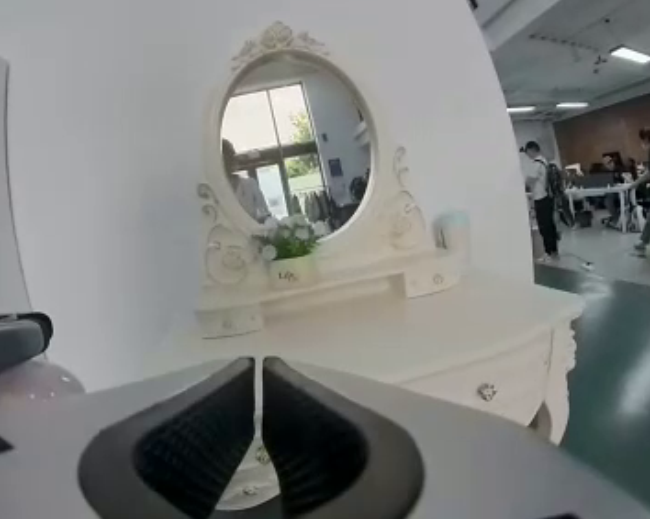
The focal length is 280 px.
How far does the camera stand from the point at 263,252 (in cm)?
63.6

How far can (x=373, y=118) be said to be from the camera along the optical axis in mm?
754

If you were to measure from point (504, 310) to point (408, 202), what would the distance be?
1.287 ft

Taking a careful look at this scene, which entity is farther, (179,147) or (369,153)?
(369,153)

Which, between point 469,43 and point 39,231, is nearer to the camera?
point 39,231

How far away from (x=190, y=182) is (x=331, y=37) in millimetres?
618

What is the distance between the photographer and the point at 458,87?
2.707ft

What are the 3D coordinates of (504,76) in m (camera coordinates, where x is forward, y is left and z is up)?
(2.942, -2.415, 2.230)

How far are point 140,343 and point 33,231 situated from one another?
0.56m

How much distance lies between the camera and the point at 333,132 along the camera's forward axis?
0.78 meters

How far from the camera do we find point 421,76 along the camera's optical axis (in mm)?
784

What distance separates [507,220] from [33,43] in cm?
190.4

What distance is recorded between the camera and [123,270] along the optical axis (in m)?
0.70

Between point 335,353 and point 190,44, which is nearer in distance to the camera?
point 335,353

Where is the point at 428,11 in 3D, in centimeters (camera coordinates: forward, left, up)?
(77.0, -41.9, 85.7)

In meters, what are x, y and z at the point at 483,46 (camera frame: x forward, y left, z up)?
(0.846, -0.648, 0.773)

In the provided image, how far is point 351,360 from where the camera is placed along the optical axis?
1.670 feet

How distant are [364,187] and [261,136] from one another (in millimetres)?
342

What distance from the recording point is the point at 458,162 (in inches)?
33.48

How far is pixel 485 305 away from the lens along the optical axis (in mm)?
627

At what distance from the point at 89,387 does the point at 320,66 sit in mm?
1335
